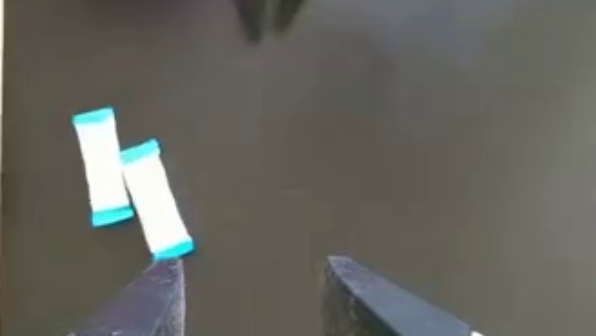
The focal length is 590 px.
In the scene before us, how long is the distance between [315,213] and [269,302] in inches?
2.97

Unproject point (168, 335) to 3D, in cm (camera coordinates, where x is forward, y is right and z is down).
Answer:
(7.8, -1.8, 2.3)

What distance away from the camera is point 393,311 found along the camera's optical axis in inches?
3.26

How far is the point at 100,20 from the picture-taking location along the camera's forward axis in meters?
0.49

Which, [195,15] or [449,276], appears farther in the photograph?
[195,15]

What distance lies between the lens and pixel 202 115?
1.547 ft

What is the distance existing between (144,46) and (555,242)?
0.35 meters

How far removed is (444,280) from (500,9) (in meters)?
0.21

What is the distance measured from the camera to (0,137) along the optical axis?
476 millimetres

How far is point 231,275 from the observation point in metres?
0.45

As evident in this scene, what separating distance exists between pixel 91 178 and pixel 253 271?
0.15 meters

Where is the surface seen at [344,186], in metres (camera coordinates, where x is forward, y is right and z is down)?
(0.457, 0.033, 0.014)

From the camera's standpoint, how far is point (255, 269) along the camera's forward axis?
44.8cm

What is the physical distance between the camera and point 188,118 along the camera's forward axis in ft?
1.55

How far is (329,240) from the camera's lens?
17.74 inches

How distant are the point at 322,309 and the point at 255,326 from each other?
0.05m

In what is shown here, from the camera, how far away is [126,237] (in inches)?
17.96

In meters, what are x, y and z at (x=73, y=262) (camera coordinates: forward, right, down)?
(0.454, -0.182, 0.076)
